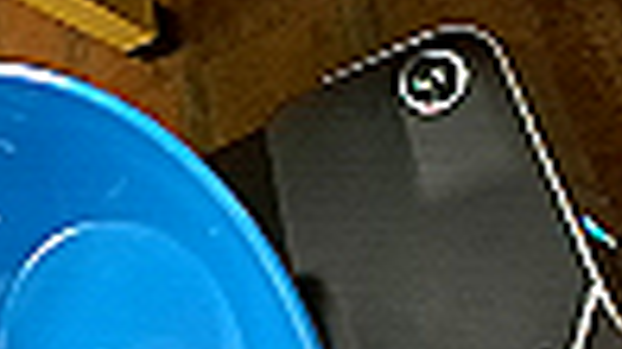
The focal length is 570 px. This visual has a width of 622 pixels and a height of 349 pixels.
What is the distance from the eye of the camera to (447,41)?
52.1 centimetres

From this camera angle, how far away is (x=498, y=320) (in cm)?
44.5

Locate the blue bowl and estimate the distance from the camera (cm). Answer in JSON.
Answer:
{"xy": [9, 301], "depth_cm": 17.9}

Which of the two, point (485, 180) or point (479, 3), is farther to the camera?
point (479, 3)

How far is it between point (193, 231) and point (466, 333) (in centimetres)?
34.4

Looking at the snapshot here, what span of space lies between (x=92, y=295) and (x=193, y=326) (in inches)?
1.41

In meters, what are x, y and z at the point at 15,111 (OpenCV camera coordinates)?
(-0.079, -0.017, 0.145)

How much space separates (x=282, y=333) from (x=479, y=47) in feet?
1.403

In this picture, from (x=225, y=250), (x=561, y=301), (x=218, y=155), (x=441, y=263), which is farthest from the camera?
(x=218, y=155)

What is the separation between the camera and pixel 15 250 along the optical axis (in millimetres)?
178

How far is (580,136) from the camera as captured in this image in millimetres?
735

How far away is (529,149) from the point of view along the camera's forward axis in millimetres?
466

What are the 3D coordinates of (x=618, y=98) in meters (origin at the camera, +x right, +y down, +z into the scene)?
(0.348, -0.087, 0.724)

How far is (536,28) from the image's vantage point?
0.775m

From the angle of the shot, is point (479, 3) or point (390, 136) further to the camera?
point (479, 3)

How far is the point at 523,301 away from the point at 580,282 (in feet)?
0.128

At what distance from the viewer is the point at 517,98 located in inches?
18.93

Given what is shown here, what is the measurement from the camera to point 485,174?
18.82 inches
